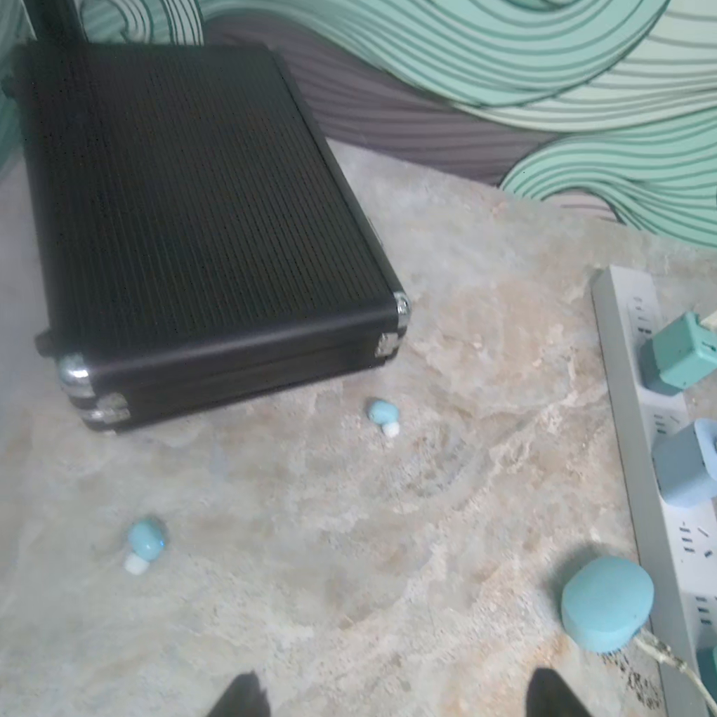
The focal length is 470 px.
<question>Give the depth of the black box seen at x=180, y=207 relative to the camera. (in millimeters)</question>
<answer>318mm</answer>
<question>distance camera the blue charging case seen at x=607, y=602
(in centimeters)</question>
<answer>28.0cm</answer>
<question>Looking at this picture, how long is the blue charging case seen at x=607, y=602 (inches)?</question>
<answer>2.4in</answer>
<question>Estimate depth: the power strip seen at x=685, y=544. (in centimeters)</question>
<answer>31.3cm</answer>
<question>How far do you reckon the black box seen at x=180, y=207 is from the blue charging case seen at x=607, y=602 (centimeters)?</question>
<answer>36.0cm</answer>
